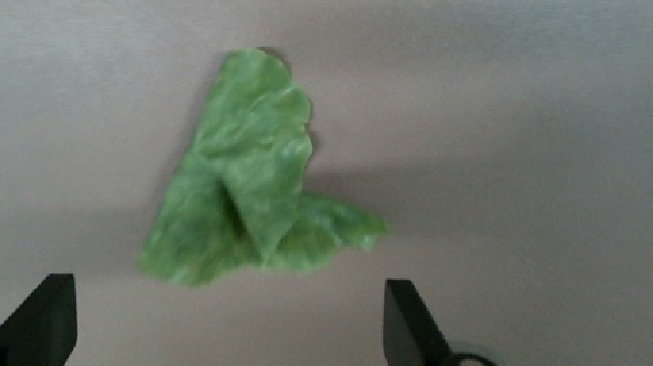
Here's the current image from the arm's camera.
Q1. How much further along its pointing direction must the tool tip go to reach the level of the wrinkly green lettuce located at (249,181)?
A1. 7.4 centimetres from the fingertips.

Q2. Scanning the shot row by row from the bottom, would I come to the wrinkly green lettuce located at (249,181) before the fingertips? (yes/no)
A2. No.

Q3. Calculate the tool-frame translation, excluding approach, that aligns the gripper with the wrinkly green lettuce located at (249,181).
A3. You'd move 0.4 centimetres to the right and 2.2 centimetres up.

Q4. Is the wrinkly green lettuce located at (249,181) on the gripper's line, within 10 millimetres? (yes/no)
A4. No

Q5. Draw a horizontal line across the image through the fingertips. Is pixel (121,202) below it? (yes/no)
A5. No.

